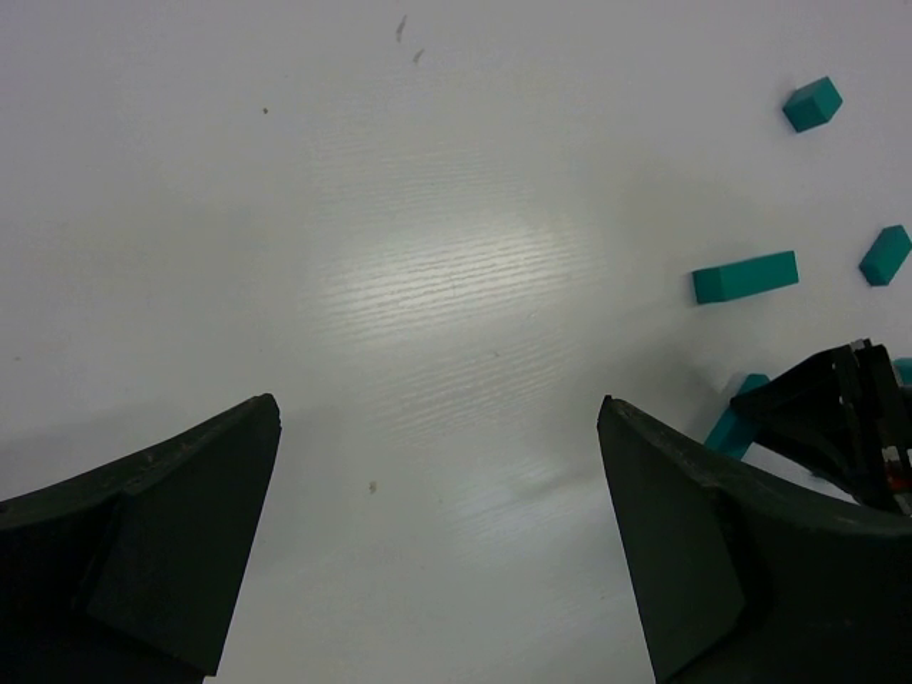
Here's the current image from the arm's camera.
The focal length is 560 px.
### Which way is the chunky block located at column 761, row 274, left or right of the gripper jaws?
right

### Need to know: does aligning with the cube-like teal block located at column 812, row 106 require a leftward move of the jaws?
nope

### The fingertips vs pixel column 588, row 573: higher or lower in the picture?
higher

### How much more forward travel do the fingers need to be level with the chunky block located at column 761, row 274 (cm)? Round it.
21 centimeters

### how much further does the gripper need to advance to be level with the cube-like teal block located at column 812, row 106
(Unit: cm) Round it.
32 centimeters

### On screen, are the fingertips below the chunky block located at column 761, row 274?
yep

